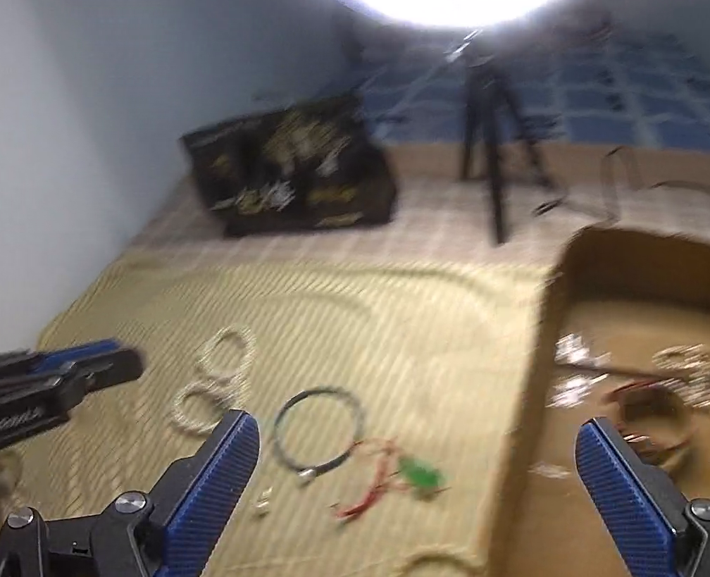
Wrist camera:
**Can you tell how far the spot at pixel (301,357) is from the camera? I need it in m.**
0.362 m

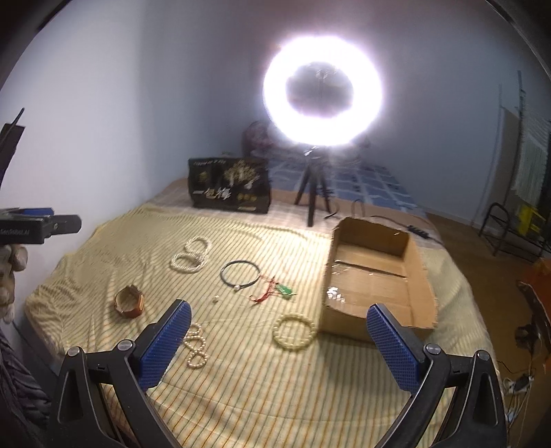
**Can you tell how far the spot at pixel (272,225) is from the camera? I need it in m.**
0.519 m

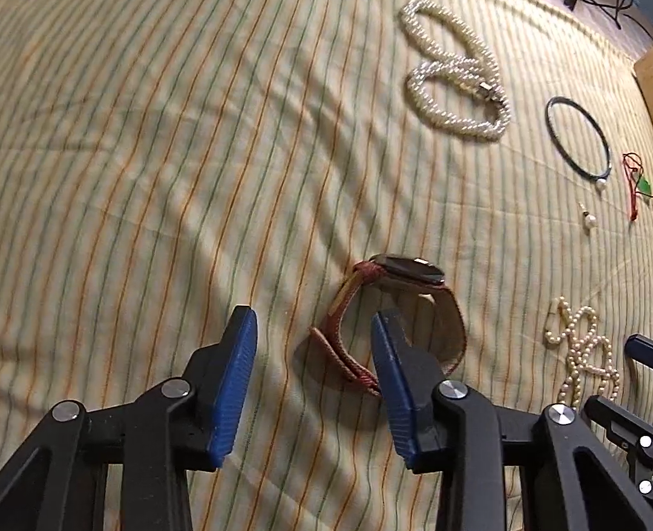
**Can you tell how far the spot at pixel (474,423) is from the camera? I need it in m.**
0.069 m

